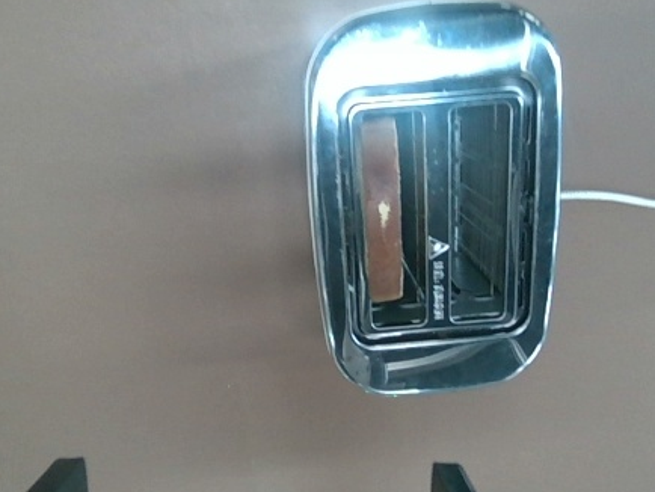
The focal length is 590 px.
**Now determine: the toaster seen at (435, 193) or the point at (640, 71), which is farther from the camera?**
the point at (640, 71)

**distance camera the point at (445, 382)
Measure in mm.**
402 millimetres

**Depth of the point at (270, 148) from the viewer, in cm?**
53.1 centimetres

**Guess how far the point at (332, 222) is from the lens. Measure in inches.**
14.6 inches

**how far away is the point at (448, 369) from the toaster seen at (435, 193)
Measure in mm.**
121 millimetres

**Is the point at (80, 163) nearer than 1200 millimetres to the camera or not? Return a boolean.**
true

